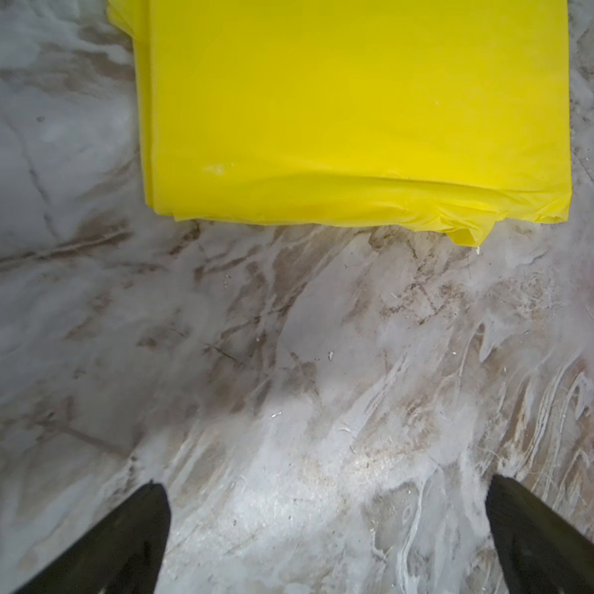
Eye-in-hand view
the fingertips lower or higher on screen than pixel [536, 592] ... Higher.
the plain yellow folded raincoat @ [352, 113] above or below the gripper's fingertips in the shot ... Above.
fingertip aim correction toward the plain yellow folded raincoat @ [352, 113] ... Right: 1.0 cm / up: 9.3 cm.
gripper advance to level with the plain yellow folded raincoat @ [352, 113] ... 10.9 cm.
